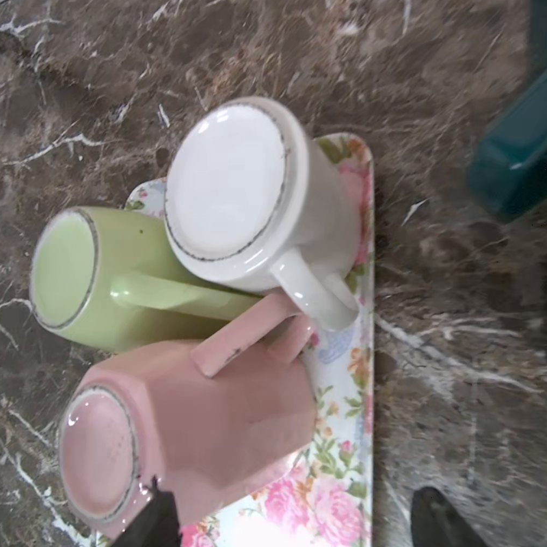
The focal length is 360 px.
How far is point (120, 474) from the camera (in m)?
0.134
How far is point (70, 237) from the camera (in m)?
0.178
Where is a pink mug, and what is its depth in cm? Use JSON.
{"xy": [190, 414], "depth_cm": 14.4}
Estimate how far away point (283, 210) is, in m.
0.151
